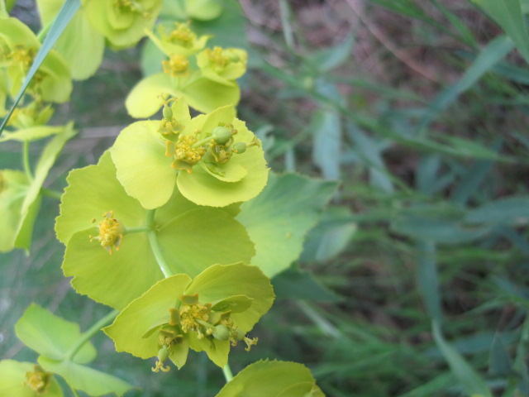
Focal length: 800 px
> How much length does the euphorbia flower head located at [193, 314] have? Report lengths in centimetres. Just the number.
2.1
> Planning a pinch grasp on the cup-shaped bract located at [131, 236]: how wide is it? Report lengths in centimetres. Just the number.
2.7
